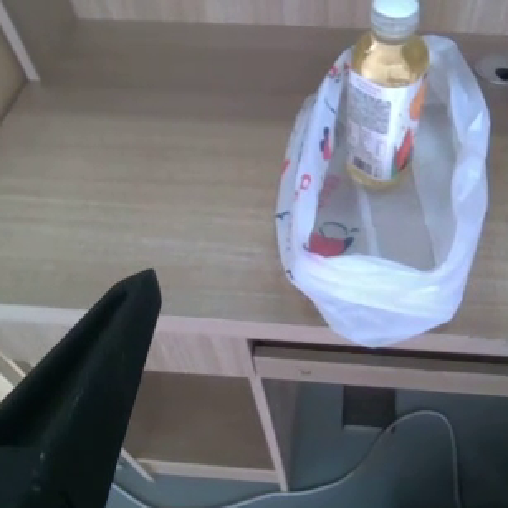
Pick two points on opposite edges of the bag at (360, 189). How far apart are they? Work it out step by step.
Physical span: about 19.1 cm
Edge pixels: (281, 188), (487, 193)
Apparent span = sqrt((487 - 281)^2 + (193 - 188)^2) = 206 px
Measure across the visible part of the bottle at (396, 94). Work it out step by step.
Physical span: about 6.9 cm
Edge pixels: (347, 87), (423, 98)
Apparent span = sqrt((423 - 347)^2 + (98 - 87)^2) = 77 px
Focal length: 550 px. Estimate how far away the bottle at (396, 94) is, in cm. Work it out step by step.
Distance = focal length * physical span / apparent span = 550 * 6.9 / 77 = 49.3 cm
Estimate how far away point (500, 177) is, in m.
0.588
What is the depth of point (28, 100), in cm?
66.3
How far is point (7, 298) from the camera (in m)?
0.501
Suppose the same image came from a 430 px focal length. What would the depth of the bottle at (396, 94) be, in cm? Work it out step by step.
Distance = focal length * physical span / apparent span = 430 * 6.9 / 77 = 38.5 cm
